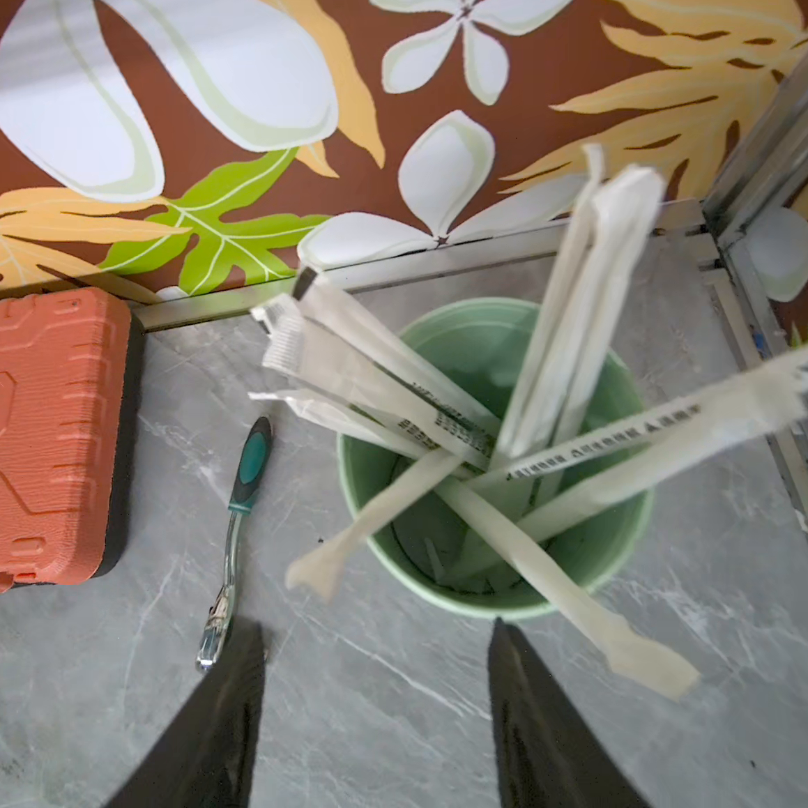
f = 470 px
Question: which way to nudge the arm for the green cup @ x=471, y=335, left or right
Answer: right

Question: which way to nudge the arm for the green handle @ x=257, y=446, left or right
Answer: left

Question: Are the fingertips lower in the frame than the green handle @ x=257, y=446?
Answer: Yes

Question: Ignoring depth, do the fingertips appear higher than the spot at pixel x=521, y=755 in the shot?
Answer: Yes

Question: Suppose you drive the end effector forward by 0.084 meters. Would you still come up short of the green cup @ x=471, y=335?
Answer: Yes

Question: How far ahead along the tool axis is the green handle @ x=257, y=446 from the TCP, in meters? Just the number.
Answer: 0.206

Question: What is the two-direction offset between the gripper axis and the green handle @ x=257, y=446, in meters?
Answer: 0.075 to the left, 0.087 down

